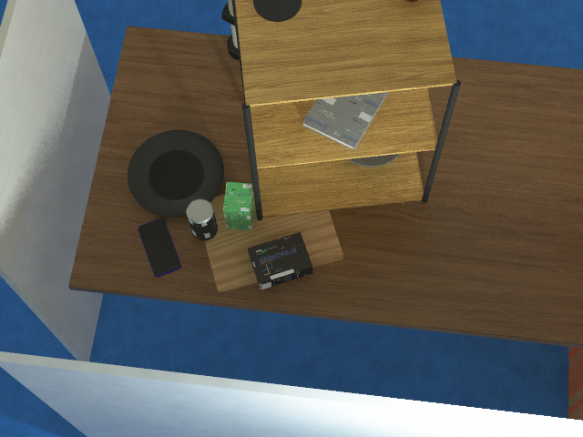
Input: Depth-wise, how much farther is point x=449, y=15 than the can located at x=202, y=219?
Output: 1.36 metres.
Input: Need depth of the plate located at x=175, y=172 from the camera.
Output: 2.48 metres.
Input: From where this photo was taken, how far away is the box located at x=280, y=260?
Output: 2.33 metres.
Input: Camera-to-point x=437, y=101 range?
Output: 2.55 metres.
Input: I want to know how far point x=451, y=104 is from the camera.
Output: 1.97 metres.
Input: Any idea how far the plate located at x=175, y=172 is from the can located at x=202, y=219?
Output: 0.24 metres.
